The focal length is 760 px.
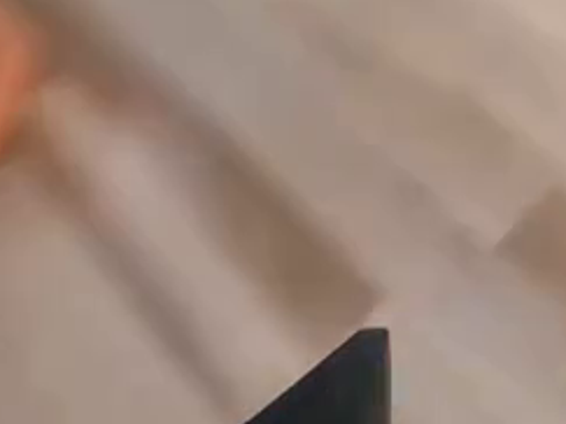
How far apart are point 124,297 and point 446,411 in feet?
0.53

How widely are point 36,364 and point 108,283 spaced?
0.162 feet

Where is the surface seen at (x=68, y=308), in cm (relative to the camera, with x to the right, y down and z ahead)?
(-9.8, 4.6, 38.1)

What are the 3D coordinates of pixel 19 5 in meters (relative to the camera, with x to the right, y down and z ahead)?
(-0.148, -0.119, 0.478)

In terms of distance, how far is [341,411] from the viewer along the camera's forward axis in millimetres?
77

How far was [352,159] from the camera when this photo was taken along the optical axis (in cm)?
34.6

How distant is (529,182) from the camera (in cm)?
30.5

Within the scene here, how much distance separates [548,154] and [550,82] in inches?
1.37

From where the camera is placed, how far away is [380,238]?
325mm

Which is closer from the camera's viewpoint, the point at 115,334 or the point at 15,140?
the point at 115,334

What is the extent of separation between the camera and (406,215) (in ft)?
1.06

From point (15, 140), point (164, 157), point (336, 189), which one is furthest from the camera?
point (15, 140)

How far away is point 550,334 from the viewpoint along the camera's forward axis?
280 millimetres

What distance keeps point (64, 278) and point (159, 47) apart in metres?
0.13

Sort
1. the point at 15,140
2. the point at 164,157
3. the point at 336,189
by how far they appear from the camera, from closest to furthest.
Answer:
the point at 336,189
the point at 164,157
the point at 15,140

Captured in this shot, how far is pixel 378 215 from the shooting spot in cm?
33.0

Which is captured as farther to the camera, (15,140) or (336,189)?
(15,140)

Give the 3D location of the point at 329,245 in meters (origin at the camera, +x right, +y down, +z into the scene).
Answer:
(0.022, 0.015, 0.335)

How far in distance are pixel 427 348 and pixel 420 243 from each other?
0.148 ft

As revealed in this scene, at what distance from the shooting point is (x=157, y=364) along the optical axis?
34.9cm

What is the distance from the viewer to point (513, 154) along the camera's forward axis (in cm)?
31.3

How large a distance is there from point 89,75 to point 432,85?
192 mm
